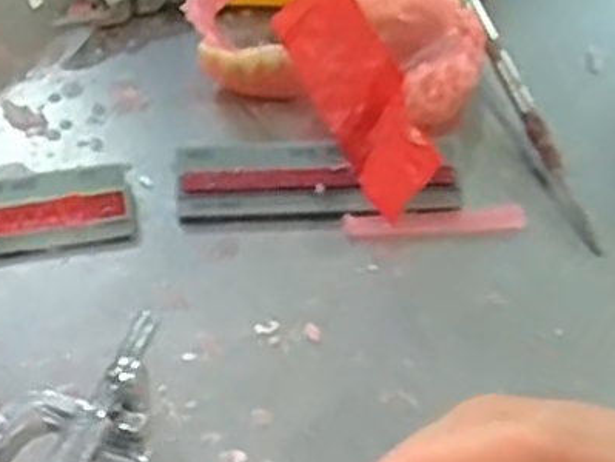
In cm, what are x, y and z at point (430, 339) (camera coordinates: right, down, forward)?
(3.3, 2.9, 26.0)

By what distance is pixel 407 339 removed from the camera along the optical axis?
0.849 ft

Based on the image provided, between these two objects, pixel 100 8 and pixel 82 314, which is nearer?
pixel 82 314

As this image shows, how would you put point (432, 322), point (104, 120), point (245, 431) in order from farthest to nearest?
point (104, 120)
point (432, 322)
point (245, 431)

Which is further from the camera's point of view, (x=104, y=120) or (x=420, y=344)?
(x=104, y=120)

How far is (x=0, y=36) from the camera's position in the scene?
314 millimetres

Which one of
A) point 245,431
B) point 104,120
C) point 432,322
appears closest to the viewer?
point 245,431

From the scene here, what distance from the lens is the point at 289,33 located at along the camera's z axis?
0.961 feet

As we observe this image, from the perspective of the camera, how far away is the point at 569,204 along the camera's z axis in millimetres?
285

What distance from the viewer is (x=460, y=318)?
0.265 meters

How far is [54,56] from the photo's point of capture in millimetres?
311

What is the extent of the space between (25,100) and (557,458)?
0.202m

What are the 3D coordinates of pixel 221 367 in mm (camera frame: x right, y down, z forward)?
(-23, 36, 249)

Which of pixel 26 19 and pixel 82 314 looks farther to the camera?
pixel 26 19

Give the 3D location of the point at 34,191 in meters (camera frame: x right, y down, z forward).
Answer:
(-0.077, -0.011, 0.271)

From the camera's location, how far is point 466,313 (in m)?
0.266

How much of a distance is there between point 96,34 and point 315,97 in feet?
0.261

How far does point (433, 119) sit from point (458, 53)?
0.026 m

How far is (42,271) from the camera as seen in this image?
0.858 feet

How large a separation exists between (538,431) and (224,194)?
0.428 feet

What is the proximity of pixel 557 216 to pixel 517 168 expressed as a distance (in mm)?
20

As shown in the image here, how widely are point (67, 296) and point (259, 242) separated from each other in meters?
0.055

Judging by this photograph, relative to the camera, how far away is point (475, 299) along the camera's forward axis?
268mm
